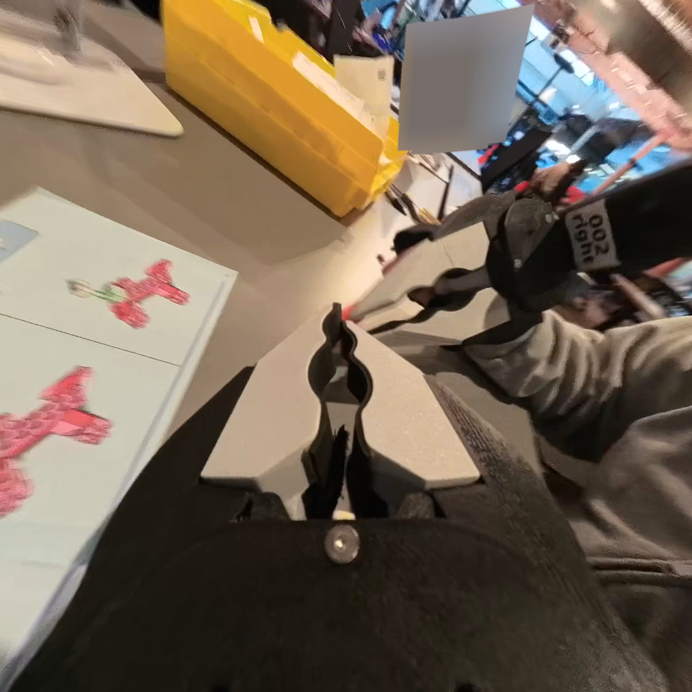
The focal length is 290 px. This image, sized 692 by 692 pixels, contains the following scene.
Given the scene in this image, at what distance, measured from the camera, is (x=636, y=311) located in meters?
2.760

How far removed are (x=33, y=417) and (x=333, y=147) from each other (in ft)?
1.158

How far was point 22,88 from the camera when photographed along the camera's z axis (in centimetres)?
22.6

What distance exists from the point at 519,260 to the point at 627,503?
220mm

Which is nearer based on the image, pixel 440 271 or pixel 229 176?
pixel 440 271

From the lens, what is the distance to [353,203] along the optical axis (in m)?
0.366

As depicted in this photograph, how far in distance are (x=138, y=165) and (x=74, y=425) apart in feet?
0.759

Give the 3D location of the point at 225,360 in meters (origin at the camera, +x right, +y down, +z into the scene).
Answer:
(-0.076, 0.009, 0.182)

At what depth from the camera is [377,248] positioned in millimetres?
393

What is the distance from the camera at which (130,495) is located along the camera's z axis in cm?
6.1

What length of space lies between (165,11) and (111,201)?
0.270m

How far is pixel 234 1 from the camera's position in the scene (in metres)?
0.373

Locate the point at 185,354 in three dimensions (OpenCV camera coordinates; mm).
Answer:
(-95, 5, 171)

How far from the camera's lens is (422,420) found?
0.259 ft

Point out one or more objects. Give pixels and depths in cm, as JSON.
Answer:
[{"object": "yellow bin", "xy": [269, 112], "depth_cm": 33.5}, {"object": "open instruction booklet", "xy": [93, 337], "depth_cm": 15.1}]

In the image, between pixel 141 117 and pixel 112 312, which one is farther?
pixel 141 117

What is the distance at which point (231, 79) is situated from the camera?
12.87 inches
